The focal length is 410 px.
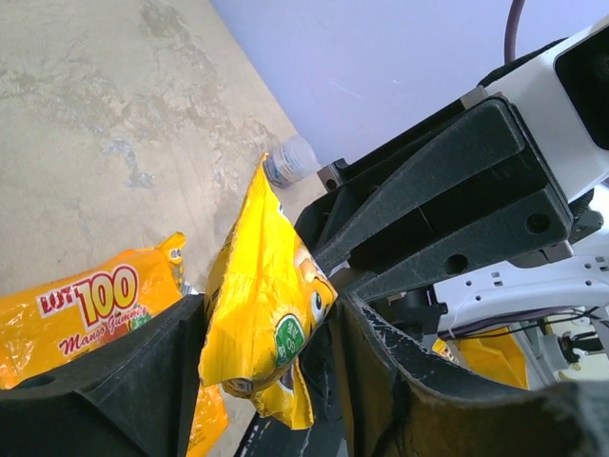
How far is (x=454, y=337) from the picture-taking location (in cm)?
78.9

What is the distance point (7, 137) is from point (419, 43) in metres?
0.543

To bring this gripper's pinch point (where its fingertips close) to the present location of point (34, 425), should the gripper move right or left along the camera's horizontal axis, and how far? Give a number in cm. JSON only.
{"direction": "left", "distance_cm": 1.9}

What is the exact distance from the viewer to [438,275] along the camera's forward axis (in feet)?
0.536

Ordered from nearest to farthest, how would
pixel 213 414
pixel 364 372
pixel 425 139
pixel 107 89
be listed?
1. pixel 364 372
2. pixel 425 139
3. pixel 213 414
4. pixel 107 89

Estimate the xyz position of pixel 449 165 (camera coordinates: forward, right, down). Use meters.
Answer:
(0.158, 0.055, -0.024)

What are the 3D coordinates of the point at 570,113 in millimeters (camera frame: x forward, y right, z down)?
(156, 100, -43)

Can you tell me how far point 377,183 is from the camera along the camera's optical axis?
186 mm

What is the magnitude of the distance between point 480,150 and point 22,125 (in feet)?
1.136

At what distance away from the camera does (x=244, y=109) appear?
0.600 metres

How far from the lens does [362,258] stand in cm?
18.0

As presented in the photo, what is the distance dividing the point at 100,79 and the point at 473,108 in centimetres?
38.6

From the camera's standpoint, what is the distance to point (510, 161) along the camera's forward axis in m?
0.160

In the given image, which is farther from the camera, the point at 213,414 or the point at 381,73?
the point at 381,73

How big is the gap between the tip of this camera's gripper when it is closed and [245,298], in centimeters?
4.8

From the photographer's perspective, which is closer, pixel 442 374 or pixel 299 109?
pixel 442 374

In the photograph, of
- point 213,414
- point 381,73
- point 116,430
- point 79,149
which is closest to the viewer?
point 116,430

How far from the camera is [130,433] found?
0.241 ft

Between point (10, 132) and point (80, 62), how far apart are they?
0.120 m

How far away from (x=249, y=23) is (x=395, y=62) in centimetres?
24.8

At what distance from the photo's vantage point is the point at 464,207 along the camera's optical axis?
0.550 ft

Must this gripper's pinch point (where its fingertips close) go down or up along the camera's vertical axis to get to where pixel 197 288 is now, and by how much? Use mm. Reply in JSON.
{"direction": "down", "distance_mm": 34}

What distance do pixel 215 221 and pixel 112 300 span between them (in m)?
0.206

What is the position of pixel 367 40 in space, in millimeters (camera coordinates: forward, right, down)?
(635, 97, -290)

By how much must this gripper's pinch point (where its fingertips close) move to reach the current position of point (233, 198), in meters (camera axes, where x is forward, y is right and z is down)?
(0.354, -0.075, -0.063)

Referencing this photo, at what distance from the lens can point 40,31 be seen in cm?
37.4
